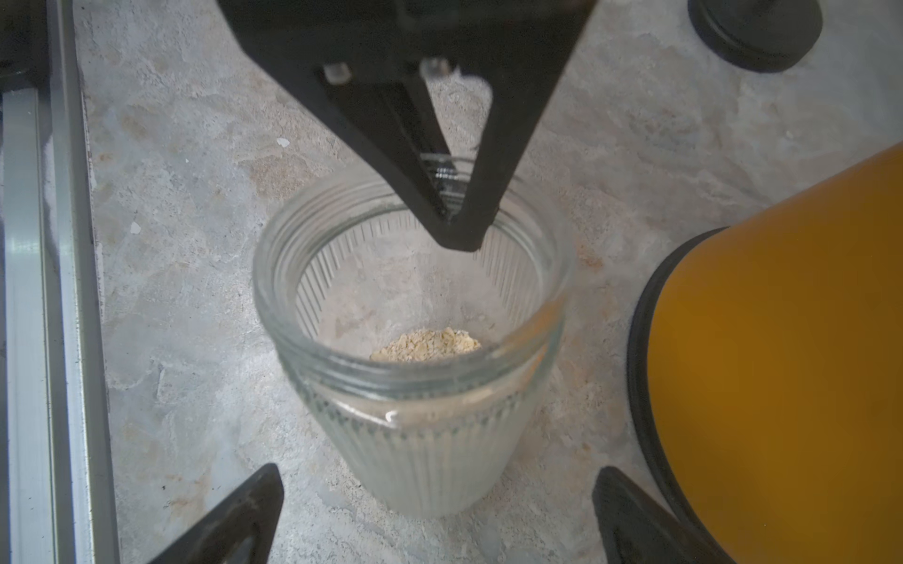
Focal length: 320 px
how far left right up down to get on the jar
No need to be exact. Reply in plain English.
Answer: Adjust 6 centimetres to the left and 0 centimetres up.
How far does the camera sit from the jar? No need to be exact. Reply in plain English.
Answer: About 22 centimetres from the camera.
